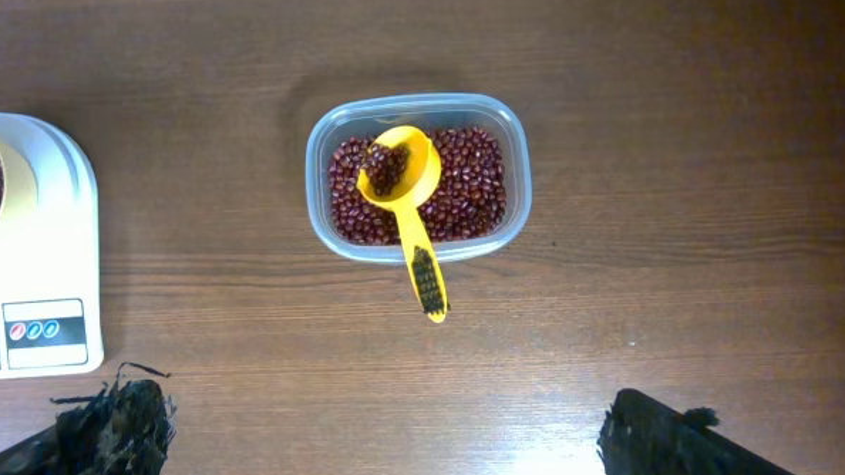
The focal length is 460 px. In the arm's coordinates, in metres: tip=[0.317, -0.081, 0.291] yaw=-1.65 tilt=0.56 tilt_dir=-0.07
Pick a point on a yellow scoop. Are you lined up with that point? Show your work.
Yellow scoop: at (418, 181)
Where the gripper would land: (394, 327)
Offset right in the picture: about 0.017 m
Offset up in the picture: about 0.108 m
Picture right, in the arm's axes = (cos(yaw), sin(yaw)) = (cos(-1.65), sin(-1.65)) = (-0.079, -0.997)
Picture up, in the arm's axes = (-sin(yaw), cos(yaw)) = (0.997, -0.079)
Move = offset right * picture right + offset up * picture up = 0.017 * (-0.079, -0.997) + 0.108 * (0.997, -0.079) = (0.106, -0.025) m
Target = tip + move = (0.317, -0.081) + (0.106, -0.025) = (0.423, -0.106) m
Length of the move = sqrt(0.106^2 + (-0.025)^2) = 0.109 m
Lined up (within 0.02 m)? 0.109 >= 0.02, so no
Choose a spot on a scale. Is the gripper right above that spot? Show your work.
Scale: at (20, 324)
Where the gripper would land: (394, 327)
Offset right in the picture: about -0.310 m
Offset up in the picture: about 0.000 m
Picture right, in the arm's axes = (cos(yaw), sin(yaw)) = (cos(-1.65), sin(-1.65)) = (-0.079, -0.997)
Picture up, in the arm's axes = (-sin(yaw), cos(yaw)) = (0.997, -0.079)
Move = offset right * picture right + offset up * picture up = -0.310 * (-0.079, -0.997) + 0.000 * (0.997, -0.079) = (0.024, 0.309) m
Target = tip + move = (0.317, -0.081) + (0.024, 0.309) = (0.341, 0.228) m
Length of the move = sqrt(0.024^2 + 0.309^2) = 0.310 m
Lined up (within 0.02 m)? 0.310 >= 0.02, so no
